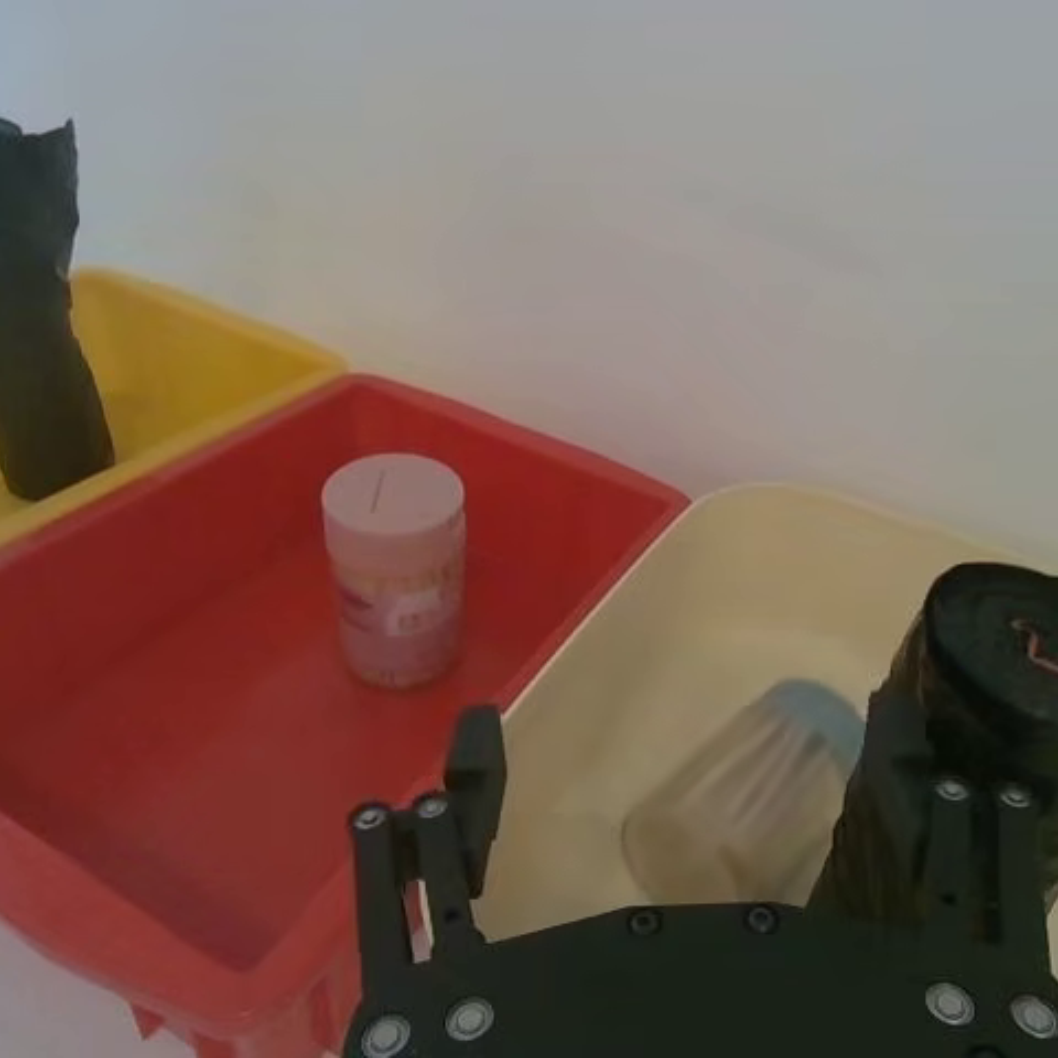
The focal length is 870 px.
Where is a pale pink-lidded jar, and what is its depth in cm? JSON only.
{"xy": [395, 527], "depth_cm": 29.0}
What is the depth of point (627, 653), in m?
0.311
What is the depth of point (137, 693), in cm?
31.8
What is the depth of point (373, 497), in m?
0.298
